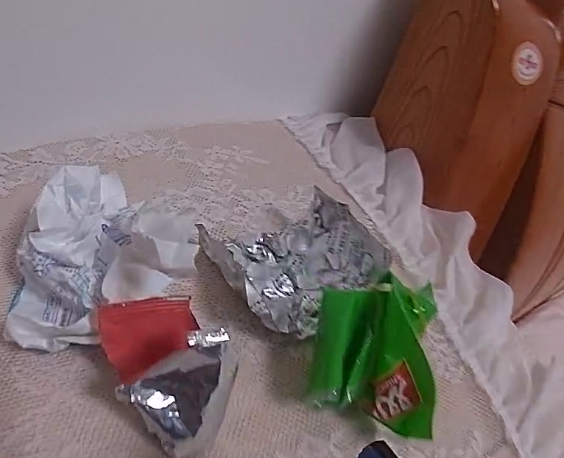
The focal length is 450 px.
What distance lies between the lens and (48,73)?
0.240 m

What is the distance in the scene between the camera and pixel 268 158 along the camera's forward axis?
13.00 inches

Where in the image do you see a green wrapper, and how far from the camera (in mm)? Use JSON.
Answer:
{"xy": [371, 354], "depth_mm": 191}

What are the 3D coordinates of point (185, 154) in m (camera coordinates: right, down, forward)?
(-0.063, -0.051, 0.303)

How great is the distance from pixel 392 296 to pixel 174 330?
3.77 inches

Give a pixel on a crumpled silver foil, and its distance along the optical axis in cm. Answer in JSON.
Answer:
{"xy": [290, 273], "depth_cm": 25.0}

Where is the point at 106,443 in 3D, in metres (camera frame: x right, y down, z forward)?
(-0.067, 0.083, 0.153)

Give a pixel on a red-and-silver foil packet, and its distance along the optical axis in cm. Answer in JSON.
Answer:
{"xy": [172, 376], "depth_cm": 15.5}

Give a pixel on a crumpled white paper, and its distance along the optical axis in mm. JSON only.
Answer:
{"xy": [76, 258], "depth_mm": 177}

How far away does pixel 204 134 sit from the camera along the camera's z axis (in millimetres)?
328

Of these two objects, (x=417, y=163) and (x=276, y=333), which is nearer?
(x=276, y=333)

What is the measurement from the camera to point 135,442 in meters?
0.158

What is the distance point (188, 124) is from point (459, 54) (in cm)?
21.1

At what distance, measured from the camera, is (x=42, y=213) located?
173 mm

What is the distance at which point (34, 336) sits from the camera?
0.160m

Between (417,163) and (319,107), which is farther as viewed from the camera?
(319,107)

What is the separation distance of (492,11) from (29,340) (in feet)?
1.137

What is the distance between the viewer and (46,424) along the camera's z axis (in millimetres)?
149

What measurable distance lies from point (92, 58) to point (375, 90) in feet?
0.842

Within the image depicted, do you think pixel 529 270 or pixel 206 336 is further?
pixel 529 270

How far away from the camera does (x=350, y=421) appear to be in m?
0.199
